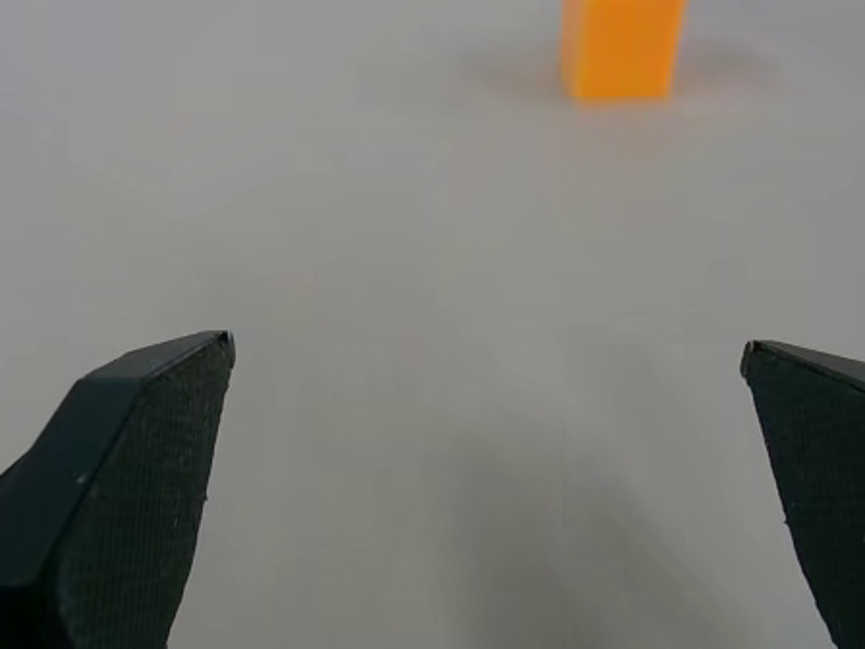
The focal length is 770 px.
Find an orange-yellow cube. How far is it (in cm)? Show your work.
Location: (626, 24)
Edges: (562, 22), (680, 22)
Span in the image = 680 - 562 = 118 px
Real span ≈ 4.0 cm
Distance = focal length * real span / span in the image = 770 * 4.0 / 118 = 26.1 cm
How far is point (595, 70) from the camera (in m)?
0.250
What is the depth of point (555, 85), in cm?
27.1
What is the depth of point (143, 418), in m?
0.073
